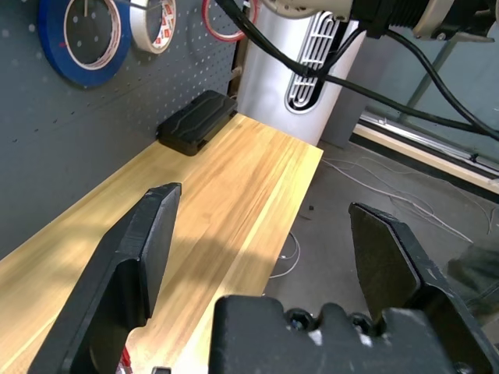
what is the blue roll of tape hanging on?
it's hanging on the dark grey pegboard, next to another roll of tape.
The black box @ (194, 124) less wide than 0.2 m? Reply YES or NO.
YES
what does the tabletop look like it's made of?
light-coloured wood
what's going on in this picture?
a black gripper is held over a wooden work surface beside a dark pegboard with rolls of tape hanging on it, with a grey floor and some cables off to the right.
